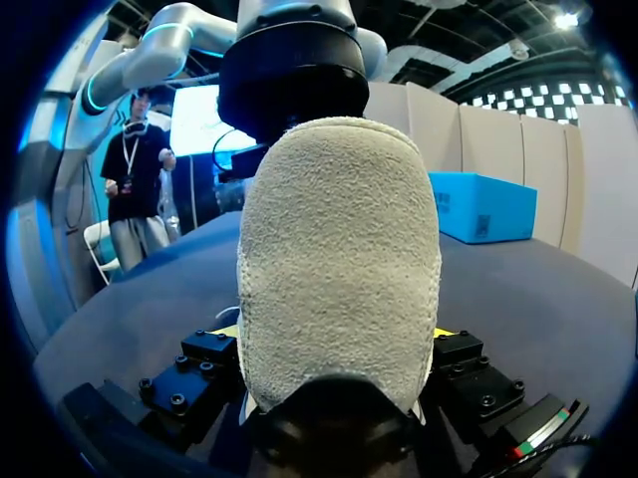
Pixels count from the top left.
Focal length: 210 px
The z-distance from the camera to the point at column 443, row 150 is 5.7 ft.
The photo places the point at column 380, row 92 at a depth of 5.0 ft.
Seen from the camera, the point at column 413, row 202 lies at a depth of 0.2 ft.
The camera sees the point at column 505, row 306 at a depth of 0.5 ft.
